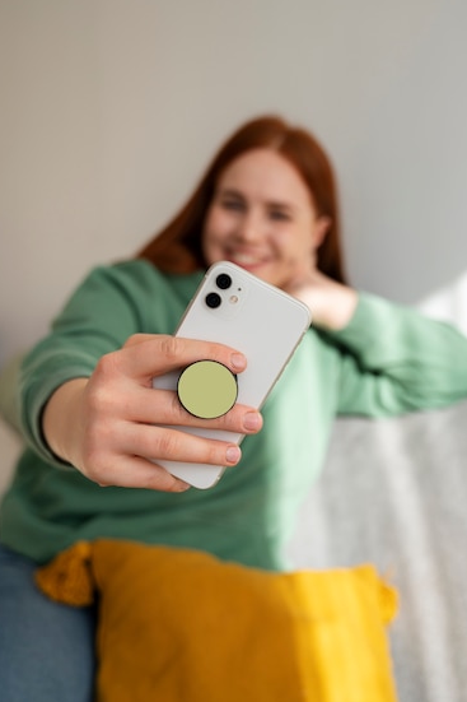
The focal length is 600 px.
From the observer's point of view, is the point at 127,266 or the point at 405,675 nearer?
the point at 405,675

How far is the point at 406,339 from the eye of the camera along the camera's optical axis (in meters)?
0.96

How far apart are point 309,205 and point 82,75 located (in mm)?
696

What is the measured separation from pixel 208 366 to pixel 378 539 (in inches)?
20.7

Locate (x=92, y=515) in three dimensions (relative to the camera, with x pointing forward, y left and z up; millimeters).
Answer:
(806, 192, -223)

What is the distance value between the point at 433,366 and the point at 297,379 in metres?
0.22

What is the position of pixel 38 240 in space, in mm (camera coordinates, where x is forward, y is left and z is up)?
(1489, 484, 275)

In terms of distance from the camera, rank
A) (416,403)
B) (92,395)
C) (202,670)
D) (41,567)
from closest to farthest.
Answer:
(92,395), (202,670), (41,567), (416,403)

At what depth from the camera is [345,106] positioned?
1057mm

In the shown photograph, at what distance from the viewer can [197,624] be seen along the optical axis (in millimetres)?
608

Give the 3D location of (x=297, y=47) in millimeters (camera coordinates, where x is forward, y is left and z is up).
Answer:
(1070, -112, 535)

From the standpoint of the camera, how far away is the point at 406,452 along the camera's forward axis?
2.91ft

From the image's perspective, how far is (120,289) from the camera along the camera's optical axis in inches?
32.1

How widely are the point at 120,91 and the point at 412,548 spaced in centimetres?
108

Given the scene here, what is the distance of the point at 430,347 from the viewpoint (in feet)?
3.13

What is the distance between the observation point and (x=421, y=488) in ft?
2.70

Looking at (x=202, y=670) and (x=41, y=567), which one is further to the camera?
(x=41, y=567)

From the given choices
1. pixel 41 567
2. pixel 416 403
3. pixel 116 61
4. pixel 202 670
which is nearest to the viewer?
pixel 202 670

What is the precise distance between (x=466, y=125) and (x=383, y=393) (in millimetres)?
438

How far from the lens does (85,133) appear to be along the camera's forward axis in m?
1.37

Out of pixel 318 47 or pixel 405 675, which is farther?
pixel 318 47

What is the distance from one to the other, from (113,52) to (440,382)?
96 cm

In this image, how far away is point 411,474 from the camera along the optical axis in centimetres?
85
